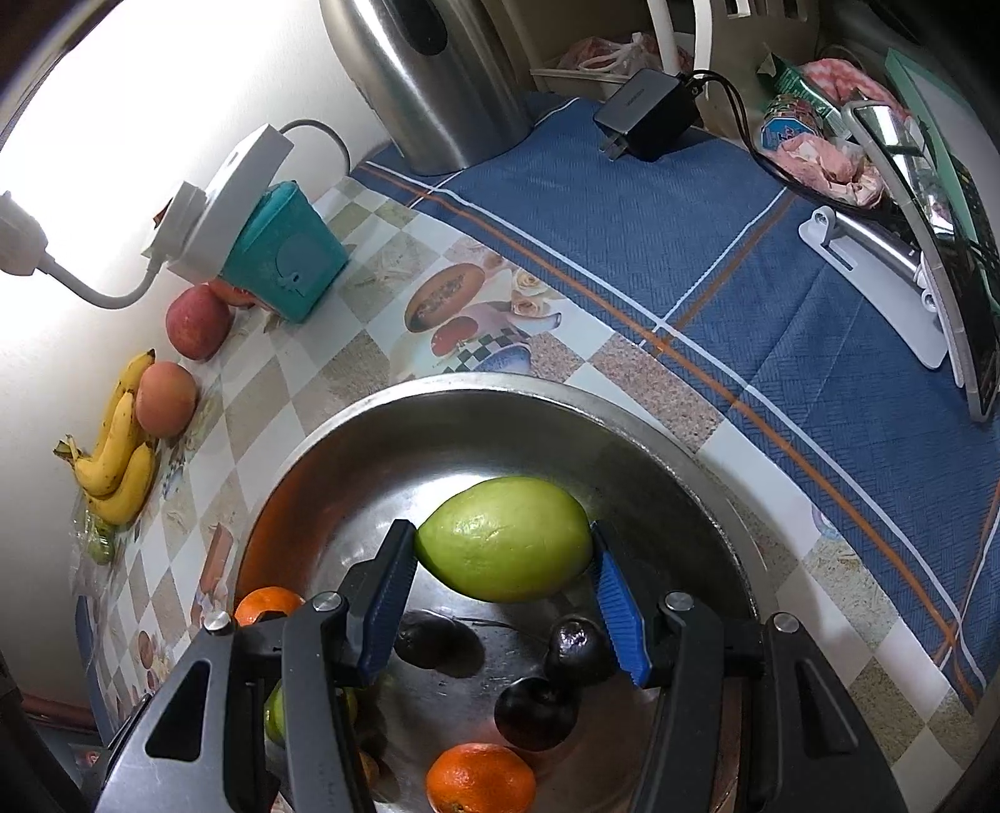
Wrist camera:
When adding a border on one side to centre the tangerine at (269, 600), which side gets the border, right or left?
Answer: left
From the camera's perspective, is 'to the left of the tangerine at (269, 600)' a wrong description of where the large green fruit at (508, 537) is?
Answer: yes
